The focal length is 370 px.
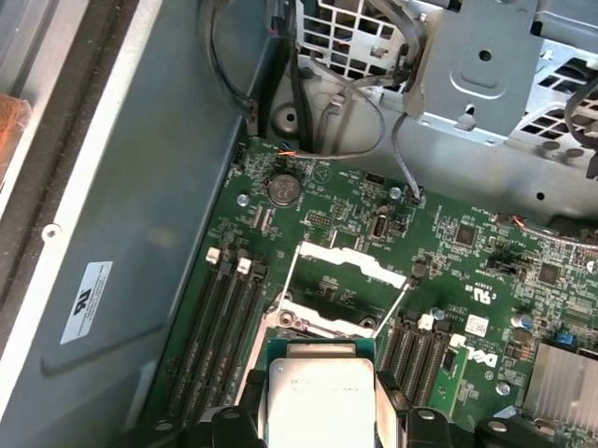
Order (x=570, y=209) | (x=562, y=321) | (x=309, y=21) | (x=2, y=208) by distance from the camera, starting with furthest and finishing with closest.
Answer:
(x=570, y=209)
(x=562, y=321)
(x=309, y=21)
(x=2, y=208)

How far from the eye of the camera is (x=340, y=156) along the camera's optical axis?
0.226 metres

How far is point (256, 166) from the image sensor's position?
248mm

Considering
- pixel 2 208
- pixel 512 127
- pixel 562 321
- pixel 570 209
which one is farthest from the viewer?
pixel 570 209

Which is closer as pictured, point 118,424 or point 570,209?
point 118,424

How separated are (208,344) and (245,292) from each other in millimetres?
40

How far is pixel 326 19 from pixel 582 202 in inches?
8.42

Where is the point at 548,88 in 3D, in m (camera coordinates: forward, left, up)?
(0.202, -0.138, 0.078)

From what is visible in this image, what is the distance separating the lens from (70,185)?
0.095m

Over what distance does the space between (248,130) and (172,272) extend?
101mm

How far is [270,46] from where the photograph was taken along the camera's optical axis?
0.260 m

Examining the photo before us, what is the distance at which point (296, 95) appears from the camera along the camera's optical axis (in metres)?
0.262

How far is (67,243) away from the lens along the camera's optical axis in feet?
0.310

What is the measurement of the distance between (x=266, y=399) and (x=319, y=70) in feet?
0.713

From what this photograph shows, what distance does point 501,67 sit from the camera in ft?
0.545

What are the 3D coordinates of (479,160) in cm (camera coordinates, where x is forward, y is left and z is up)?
(26.1, -12.8, 4.9)

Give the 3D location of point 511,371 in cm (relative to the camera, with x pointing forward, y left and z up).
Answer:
(23.1, -13.4, -9.0)

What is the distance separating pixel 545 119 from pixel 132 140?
24.2 cm

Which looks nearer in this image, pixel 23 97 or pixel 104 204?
pixel 104 204

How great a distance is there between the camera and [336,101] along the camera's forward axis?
262 millimetres

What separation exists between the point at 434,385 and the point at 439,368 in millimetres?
11

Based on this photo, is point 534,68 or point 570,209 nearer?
point 534,68

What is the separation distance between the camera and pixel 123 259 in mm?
151
